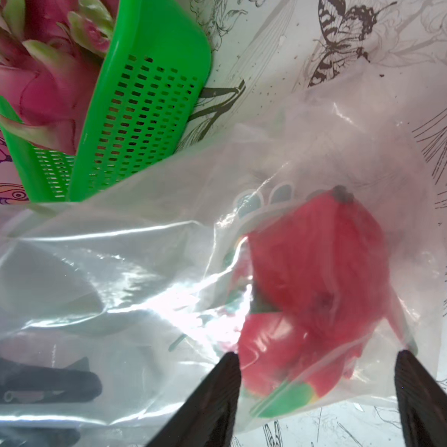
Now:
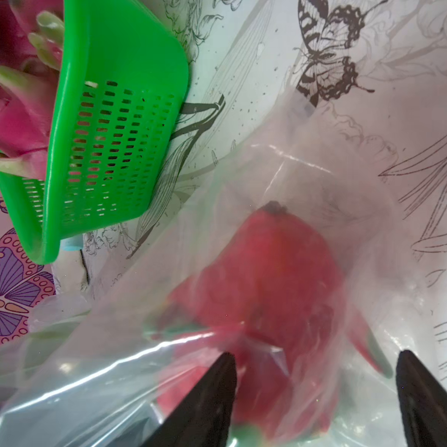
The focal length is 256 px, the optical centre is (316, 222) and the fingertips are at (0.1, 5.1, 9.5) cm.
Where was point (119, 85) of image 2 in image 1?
[153, 61]
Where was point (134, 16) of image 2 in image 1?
[171, 3]
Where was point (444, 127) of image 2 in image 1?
[442, 104]
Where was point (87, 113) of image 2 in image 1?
[123, 84]
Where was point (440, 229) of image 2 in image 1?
[438, 189]
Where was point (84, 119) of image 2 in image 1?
[120, 90]
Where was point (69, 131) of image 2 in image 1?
[108, 98]
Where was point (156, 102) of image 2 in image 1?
[181, 83]
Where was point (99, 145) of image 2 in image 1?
[129, 116]
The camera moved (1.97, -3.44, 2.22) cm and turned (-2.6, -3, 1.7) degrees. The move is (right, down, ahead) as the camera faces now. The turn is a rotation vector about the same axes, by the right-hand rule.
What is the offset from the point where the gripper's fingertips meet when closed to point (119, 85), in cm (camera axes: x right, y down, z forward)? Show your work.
Same point in image 1: (153, 61)
Lens distortion: small
Corrected for the turn = (153, 61) rotated by (2.6, 3, -1.7) degrees = (162, 55)
Parallax in x = 162 - 119 = 43 px
Pixels from centre = 162 - 316 = -154 px
Depth = (focal length * move right - pixels from centre * move ahead) / parallax = (256 * 1.97 - (-154) * 2.22) / 43 = (504.32 - (-341.88)) / 43 = 846.2 / 43 = 19.7 cm
Right of the camera: about -15.2 cm
Down from the camera: about -9.9 cm
Offset = (right, down, depth) - fingertips = (-15.2, -9.9, 19.7) - (0.1, 5.1, 9.5) = (-15.3, -15.0, 10.2) cm
Would closing now pinch that exact spot? no
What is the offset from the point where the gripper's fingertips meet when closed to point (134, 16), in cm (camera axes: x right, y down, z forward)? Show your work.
Same point in image 1: (171, 3)
Lens distortion: small
Corrected for the turn = (171, 3) rotated by (2.6, 3, -1.7) degrees = (176, -7)
Parallax in x = 176 - 134 = 42 px
Pixels from centre = 176 - 316 = -140 px
Depth = (focal length * move right - pixels from centre * move ahead) / parallax = (256 * 1.97 - (-140) * 2.22) / 42 = (504.32 - (-310.8)) / 42 = 815.12 / 42 = 19.4 cm
Right of the camera: about -13.8 cm
Down from the camera: about -14.6 cm
Offset = (right, down, depth) - fingertips = (-13.8, -14.6, 19.4) - (0.1, 5.1, 9.5) = (-13.9, -19.7, 9.9) cm
Would closing now pinch that exact spot? no
